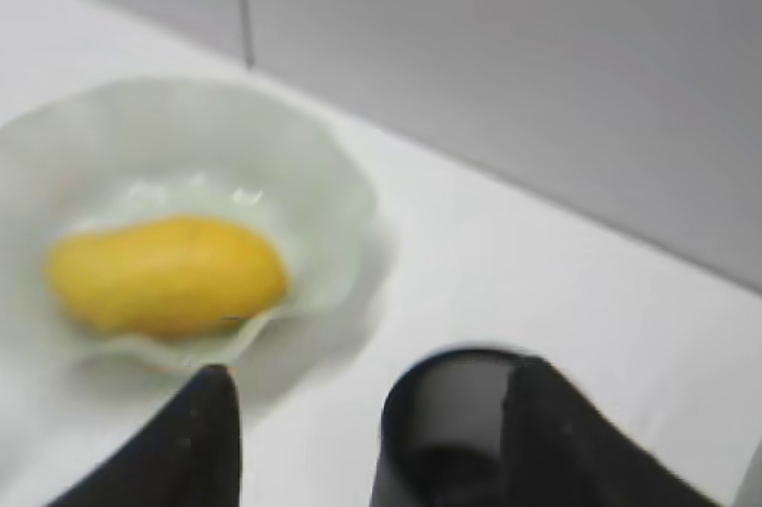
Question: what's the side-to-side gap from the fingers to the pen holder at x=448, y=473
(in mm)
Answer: 34 millimeters right, approximately.

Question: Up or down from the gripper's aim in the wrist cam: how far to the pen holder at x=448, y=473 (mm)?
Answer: Target offset 139 millimeters down.

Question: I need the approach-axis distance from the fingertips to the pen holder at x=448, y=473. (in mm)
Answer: 152 millimeters from the fingertips.

